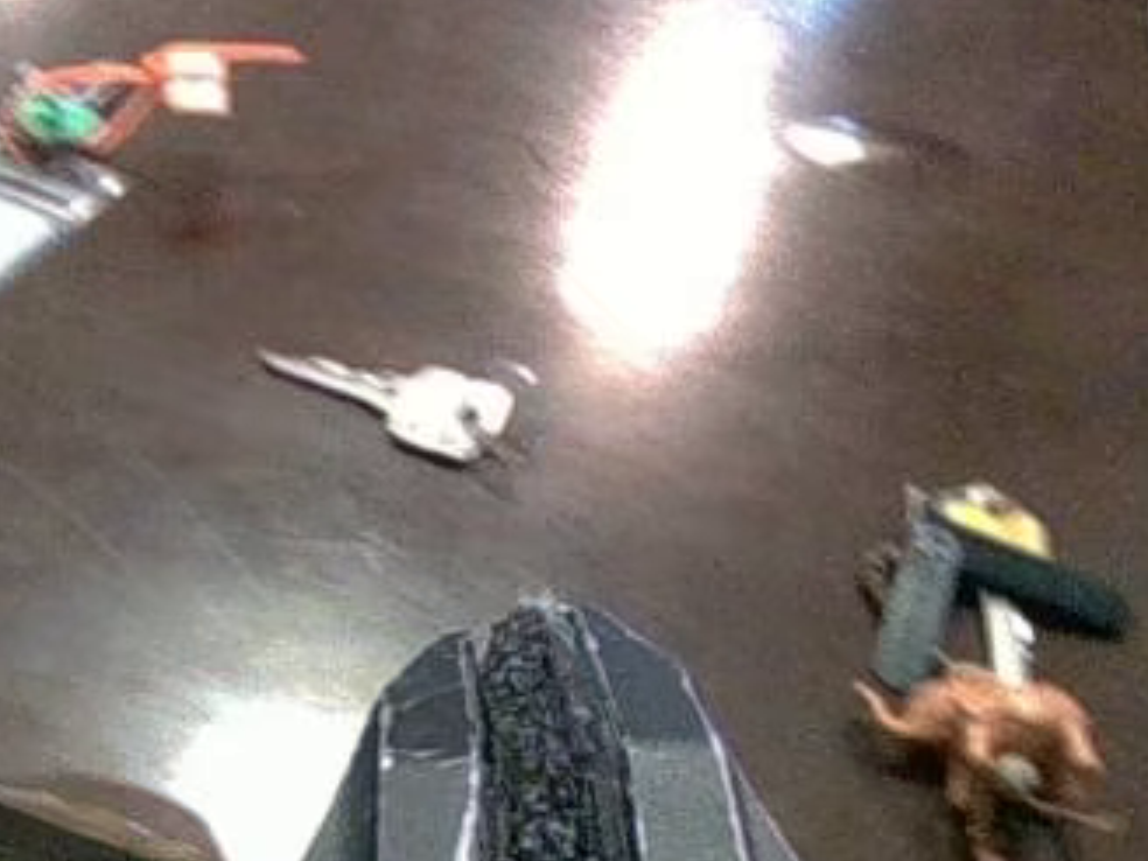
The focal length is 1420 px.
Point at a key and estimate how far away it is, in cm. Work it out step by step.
Pixel: (446, 414)
Endpoints: (264, 365), (500, 429)
Size in the image = sqrt((500 - 264)^2 + (429 - 365)^2) = 245 px
Real size ≈ 5.4 cm
Depth = focal length * real size / size in the image = 1420 * 5.4 / 245 = 31.3 cm
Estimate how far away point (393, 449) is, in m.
0.297
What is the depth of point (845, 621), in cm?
27.2
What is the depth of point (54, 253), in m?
0.335
